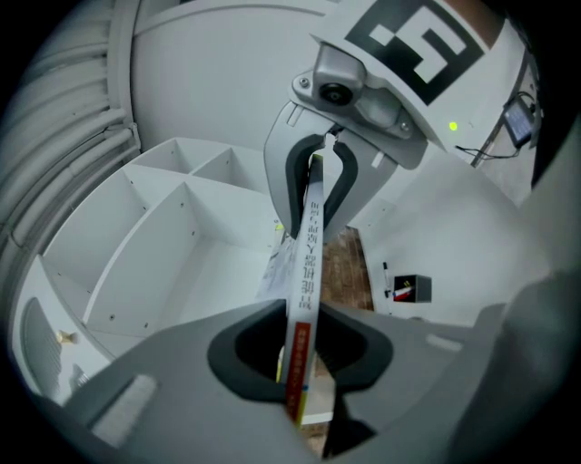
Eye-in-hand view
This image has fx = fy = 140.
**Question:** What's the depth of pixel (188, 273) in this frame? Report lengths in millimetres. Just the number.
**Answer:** 375

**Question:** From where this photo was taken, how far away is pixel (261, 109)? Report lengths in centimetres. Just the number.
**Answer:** 54.8

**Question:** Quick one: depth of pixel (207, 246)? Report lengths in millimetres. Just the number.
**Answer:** 454

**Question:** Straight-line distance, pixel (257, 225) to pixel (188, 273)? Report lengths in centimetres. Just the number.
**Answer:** 28.5

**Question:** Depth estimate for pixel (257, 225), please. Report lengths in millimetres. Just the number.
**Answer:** 401

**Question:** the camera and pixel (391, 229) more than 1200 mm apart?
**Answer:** No

